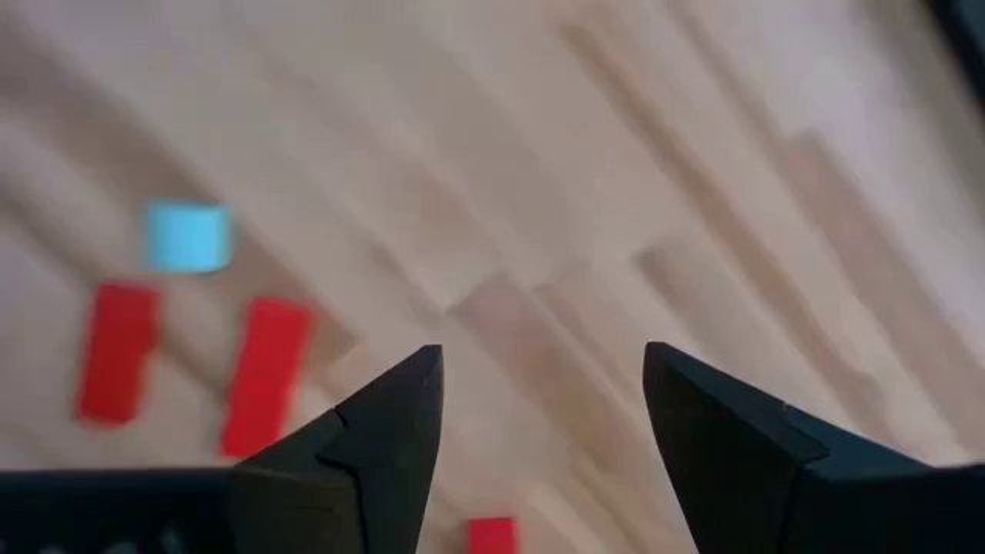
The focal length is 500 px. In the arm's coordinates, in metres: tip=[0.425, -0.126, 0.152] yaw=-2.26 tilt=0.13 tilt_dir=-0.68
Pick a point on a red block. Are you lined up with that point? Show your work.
Red block: pixel (279, 320)
Spot straight below the gripper: (523, 246)
Error right in the picture ≈ -0.129 m
Error up in the picture ≈ -0.039 m
Picture right, in the arm's axes = (cos(yaw), sin(yaw)) = (cos(-2.26), sin(-2.26)) = (-0.636, -0.772)
Picture up, in the arm's axes = (-sin(yaw), cos(yaw)) = (0.772, -0.636)
Move = error right × picture right + error up × picture up = -0.129 × (-0.636, -0.772) + (-0.039) × (0.772, -0.636) = (0.052, 0.124) m
Goal = tip + move = (0.425, -0.126) + (0.052, 0.124) = (0.477, -0.002) m
Length of the move = √(0.052² + 0.124²) = 0.134 m
Lined up (within 0.02 m)? 0.134 ≥ 0.02, so no
